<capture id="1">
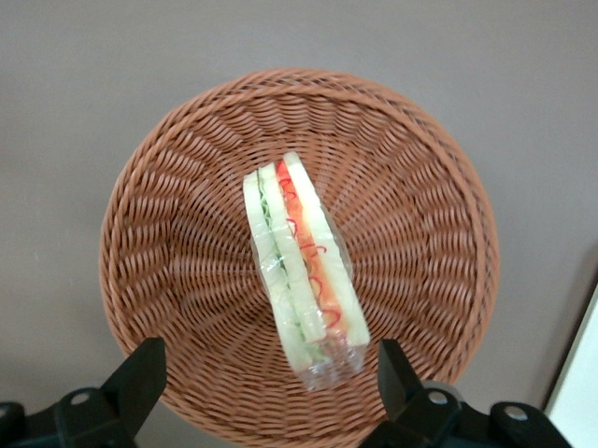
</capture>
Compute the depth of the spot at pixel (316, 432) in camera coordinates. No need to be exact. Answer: ~12 inches
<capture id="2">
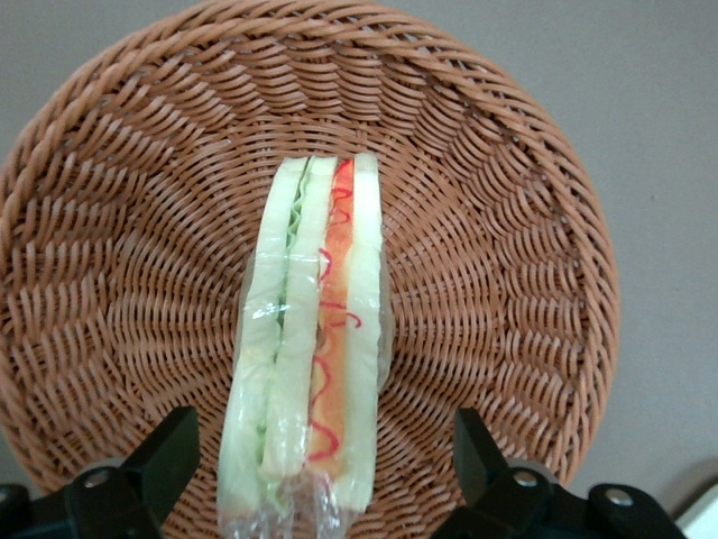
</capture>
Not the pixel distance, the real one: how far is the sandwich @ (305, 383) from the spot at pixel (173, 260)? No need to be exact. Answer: ~5 inches
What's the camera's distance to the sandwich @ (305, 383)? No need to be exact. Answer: ~5 inches
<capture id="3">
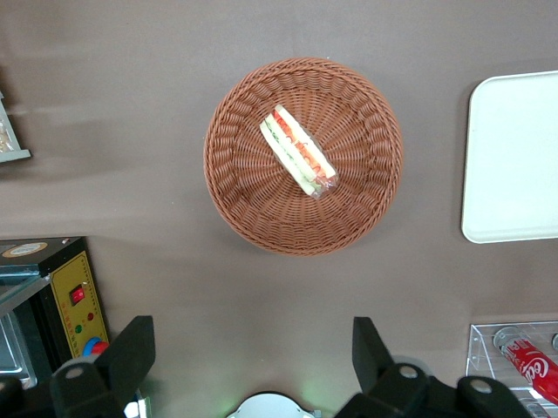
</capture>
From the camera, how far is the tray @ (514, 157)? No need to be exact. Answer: ~21 inches
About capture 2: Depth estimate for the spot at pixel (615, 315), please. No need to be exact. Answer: ~8 inches
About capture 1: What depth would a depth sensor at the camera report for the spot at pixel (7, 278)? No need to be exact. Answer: ~13 inches
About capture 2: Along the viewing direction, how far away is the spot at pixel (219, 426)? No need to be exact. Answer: ~10 inches
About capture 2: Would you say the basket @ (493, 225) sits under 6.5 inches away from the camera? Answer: no
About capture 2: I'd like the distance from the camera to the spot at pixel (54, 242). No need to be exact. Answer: ~8 inches
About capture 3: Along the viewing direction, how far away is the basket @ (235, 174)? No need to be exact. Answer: ~22 inches
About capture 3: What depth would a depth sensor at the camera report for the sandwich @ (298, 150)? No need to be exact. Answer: ~18 inches
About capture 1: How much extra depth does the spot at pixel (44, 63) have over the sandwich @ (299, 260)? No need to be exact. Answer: ~3 inches
